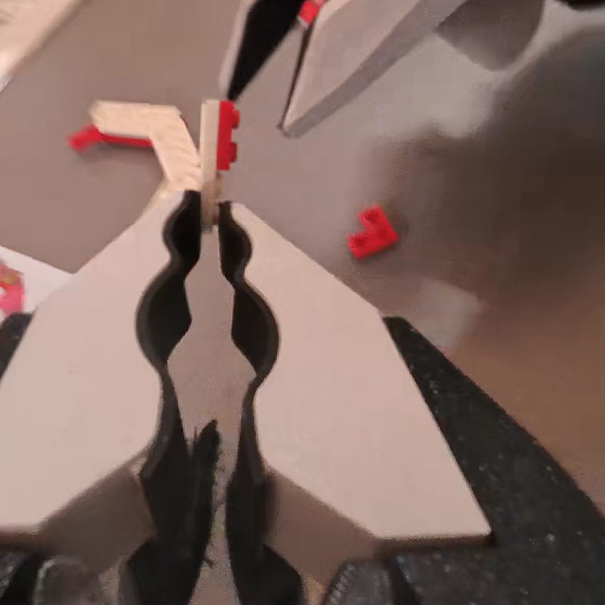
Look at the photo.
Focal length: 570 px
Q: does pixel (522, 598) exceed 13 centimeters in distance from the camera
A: Nope.
